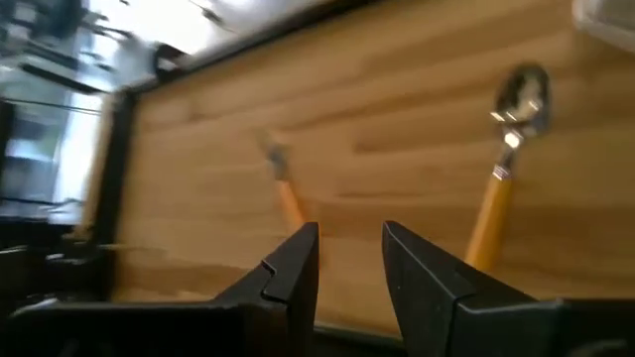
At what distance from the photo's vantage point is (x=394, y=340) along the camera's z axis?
29.0 centimetres

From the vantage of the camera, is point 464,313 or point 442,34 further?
point 442,34

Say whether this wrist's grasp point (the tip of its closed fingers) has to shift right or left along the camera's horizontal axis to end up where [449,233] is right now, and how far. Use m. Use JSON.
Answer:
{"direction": "right", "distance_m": 0.104}

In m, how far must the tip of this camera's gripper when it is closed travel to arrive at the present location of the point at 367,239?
0.231

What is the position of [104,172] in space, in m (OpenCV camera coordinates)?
(-0.453, -0.014, 0.660)

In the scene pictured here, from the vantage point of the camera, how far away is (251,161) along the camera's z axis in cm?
44.9

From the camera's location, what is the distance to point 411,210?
31.4 centimetres

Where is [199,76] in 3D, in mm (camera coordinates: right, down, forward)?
(-216, -178, 559)

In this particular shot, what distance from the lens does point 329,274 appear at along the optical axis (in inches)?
13.80

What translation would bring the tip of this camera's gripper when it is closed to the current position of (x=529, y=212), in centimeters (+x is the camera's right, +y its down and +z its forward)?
(15.6, 0.9, 15.0)

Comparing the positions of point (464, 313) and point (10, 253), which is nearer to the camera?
point (464, 313)

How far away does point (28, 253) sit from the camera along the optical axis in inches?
20.34

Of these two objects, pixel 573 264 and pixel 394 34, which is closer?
pixel 573 264

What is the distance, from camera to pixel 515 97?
27.8cm

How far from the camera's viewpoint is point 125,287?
1.884 ft

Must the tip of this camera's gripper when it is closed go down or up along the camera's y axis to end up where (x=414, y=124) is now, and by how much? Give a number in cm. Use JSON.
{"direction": "up", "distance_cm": 7.4}

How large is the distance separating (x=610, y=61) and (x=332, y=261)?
29.7 centimetres

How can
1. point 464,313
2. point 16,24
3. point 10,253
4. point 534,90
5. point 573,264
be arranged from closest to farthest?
point 464,313
point 573,264
point 534,90
point 10,253
point 16,24

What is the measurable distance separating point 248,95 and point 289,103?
0.086 m

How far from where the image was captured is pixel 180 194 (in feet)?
1.738

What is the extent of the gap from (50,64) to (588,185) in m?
3.362

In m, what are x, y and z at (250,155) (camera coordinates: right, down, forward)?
(-0.102, -0.033, 0.452)

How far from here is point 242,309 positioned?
35 mm

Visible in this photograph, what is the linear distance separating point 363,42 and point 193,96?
0.327m

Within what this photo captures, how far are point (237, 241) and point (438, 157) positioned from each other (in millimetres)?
281

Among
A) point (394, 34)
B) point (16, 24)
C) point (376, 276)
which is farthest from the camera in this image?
point (16, 24)

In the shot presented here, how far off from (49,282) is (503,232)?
2.222 feet
